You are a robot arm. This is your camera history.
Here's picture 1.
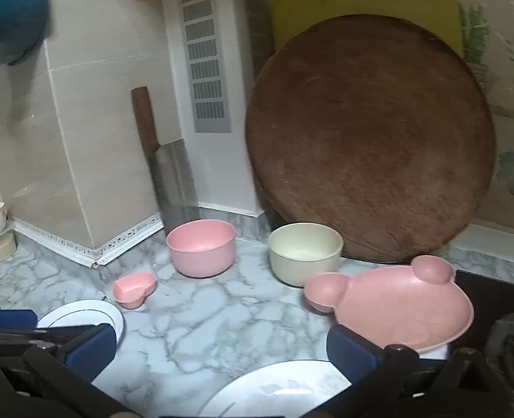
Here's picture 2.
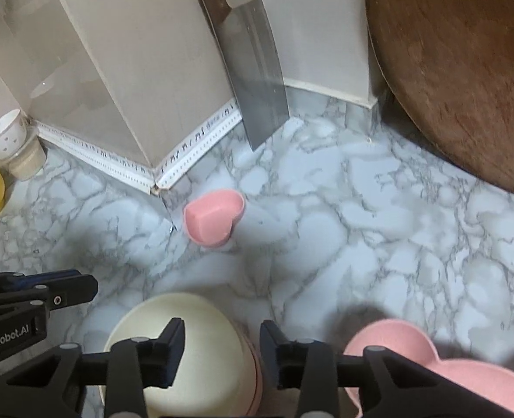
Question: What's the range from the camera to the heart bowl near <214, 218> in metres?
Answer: 0.382 m

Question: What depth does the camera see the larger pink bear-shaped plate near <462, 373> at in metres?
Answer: 0.189 m

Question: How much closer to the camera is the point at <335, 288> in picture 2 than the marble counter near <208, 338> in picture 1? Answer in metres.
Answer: 0.077 m

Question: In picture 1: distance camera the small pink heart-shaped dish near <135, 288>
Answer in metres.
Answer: 0.485 m

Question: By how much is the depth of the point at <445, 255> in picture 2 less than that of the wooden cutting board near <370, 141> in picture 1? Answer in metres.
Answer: 0.127 m

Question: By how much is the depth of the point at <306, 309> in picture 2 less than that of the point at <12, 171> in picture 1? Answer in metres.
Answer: 0.260 m

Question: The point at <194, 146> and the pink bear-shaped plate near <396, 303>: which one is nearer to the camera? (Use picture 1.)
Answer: the pink bear-shaped plate near <396, 303>

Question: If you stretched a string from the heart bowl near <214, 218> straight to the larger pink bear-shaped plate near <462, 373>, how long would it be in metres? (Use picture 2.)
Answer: 0.304 m

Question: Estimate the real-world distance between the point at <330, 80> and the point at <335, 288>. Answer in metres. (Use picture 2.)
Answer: 0.276 m

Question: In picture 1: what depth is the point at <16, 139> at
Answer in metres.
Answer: 0.490 m

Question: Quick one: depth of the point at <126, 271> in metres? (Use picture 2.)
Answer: 0.361 m

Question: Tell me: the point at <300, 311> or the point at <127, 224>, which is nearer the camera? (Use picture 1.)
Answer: the point at <300, 311>

